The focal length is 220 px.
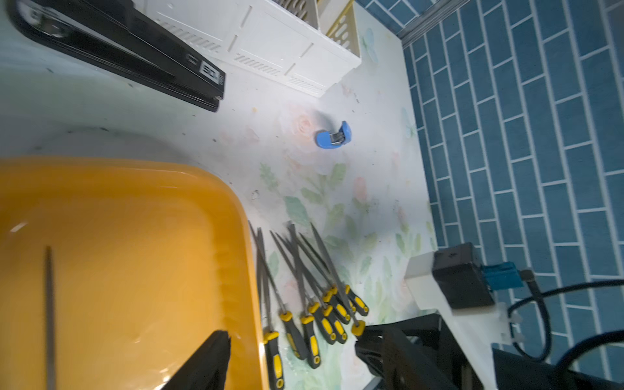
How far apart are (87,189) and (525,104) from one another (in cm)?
78.4

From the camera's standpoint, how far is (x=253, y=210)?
0.27 metres

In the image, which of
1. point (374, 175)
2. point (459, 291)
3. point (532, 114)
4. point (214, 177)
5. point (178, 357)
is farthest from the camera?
point (532, 114)

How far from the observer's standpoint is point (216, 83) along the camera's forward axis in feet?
0.73

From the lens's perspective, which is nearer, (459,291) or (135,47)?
(459,291)

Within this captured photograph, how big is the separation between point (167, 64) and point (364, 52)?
45.3 centimetres

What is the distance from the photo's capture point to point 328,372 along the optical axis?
0.31 m

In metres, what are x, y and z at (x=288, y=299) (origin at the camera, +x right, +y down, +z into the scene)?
(-0.023, 0.111, 0.286)

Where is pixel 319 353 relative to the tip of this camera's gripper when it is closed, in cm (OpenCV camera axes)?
(1.9, 13.8, 20.9)

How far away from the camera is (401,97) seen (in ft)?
1.97

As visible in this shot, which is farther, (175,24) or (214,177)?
(175,24)

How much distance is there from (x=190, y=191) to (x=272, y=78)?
20.2 centimetres

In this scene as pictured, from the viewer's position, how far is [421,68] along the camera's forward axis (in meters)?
0.67

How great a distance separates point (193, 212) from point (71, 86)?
13.3cm

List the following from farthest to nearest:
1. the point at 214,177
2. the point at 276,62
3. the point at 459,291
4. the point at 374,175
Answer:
the point at 374,175 → the point at 276,62 → the point at 214,177 → the point at 459,291

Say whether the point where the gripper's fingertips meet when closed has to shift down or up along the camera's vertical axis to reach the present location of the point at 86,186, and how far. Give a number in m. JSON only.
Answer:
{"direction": "up", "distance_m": 0.066}

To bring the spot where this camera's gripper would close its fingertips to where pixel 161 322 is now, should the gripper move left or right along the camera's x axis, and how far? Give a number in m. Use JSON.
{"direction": "left", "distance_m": 0.129}

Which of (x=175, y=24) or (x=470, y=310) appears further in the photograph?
(x=175, y=24)

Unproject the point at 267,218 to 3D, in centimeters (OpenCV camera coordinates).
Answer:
(-4.9, 1.3, 28.2)

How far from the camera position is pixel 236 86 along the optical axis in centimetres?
27.5

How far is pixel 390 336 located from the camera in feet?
0.28

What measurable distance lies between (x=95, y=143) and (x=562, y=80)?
0.80 meters

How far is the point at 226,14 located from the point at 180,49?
0.06 meters

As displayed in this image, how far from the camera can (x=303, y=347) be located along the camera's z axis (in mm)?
278

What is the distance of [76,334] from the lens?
16.2 cm

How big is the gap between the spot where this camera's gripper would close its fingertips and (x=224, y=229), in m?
0.15

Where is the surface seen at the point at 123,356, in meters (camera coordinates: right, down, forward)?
(-0.147, 0.112, 0.177)
